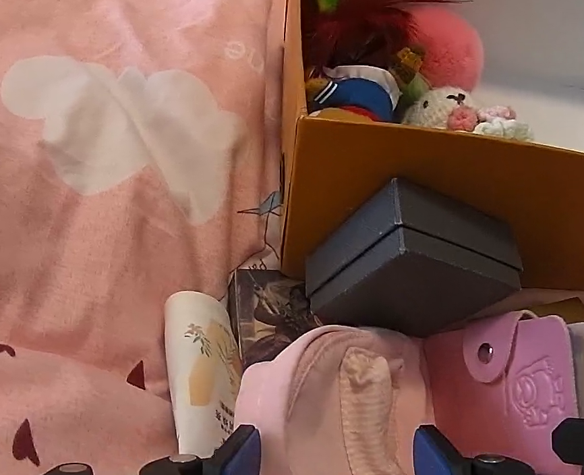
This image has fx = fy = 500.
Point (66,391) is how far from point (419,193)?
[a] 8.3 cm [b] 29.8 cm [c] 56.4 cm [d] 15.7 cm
d
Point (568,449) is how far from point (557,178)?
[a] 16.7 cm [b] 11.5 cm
b
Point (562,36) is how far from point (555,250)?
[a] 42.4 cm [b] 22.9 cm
b
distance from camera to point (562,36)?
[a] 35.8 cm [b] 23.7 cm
a
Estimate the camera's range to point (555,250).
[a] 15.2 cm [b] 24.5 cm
b
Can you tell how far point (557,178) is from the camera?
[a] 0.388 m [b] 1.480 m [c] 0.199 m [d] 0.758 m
c
